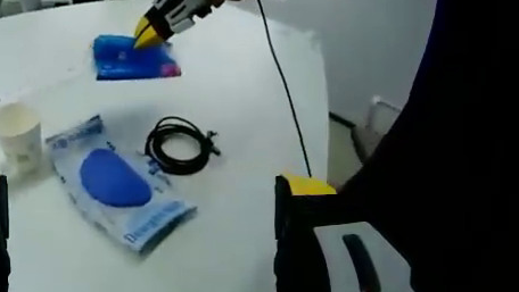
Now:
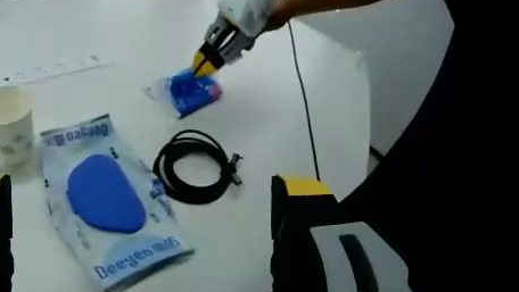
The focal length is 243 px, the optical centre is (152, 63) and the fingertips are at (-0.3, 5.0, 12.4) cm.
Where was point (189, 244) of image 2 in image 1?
[191, 204]
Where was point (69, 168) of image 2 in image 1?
[78, 164]
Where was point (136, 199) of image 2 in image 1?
[139, 179]
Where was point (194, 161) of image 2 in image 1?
[177, 141]
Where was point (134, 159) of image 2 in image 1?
[129, 148]
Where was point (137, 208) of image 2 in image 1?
[142, 185]
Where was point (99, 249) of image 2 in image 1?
[122, 222]
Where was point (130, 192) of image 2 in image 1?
[133, 174]
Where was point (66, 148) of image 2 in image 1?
[70, 148]
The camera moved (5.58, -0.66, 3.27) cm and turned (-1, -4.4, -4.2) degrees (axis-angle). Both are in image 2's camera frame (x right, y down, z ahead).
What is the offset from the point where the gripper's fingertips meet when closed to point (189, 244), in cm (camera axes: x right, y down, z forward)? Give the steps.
Match in image 1: (191, 204)
Lens distortion: too large to triangulate
Depth by eye ≈ 20.7 cm
Right of the camera ≈ 4.0 cm
Down from the camera ≈ 19.8 cm
Offset = (right, down, depth) − fingertips = (4.0, 19.8, 20.7) − (-0.3, 5.0, 12.4) = (4.3, 14.8, 8.3) cm
If I closed now, would that point be between the fingertips? no
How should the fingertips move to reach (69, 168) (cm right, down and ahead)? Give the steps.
Match in image 1: (78, 164)
Lens distortion: too large to triangulate
Depth by eye ≈ 26.5 cm
Right of the camera ≈ -10.1 cm
Down from the camera ≈ 12.9 cm
Offset = (right, down, depth) − fingertips = (-10.1, 12.9, 26.5) − (-0.3, 5.0, 12.4) = (-9.8, 7.9, 14.1) cm
If I closed now, would that point be between the fingertips? no
